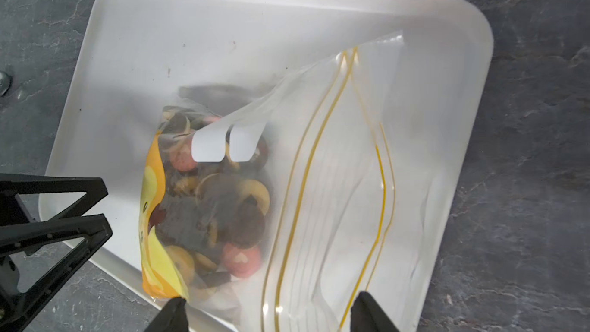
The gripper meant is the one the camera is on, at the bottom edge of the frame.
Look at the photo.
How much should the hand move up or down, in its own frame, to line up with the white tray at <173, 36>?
2.2 inches up
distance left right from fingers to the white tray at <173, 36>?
3.8 inches left
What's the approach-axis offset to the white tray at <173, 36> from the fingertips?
9.8 inches
